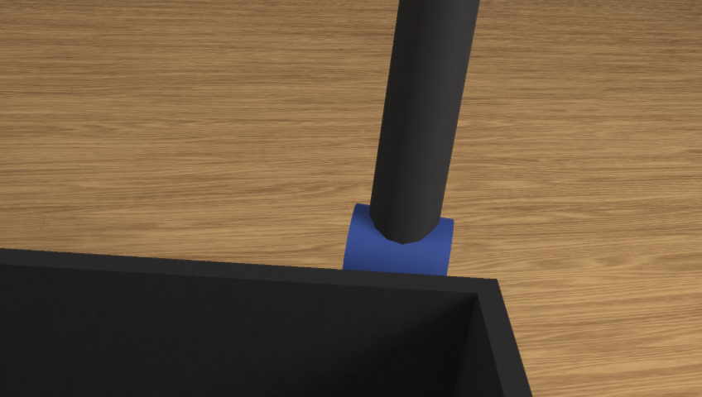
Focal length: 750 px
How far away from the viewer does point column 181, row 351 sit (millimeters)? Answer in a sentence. Point column 181, row 351 lies at roughly 384 mm from the camera.
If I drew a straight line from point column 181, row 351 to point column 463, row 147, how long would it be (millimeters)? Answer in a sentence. The Euclidean distance from point column 181, row 351 to point column 463, row 147 measures 657 mm.
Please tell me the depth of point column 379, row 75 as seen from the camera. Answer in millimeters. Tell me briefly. The scene depth at point column 379, row 75 is 1158 mm.
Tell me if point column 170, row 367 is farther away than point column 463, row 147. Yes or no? no
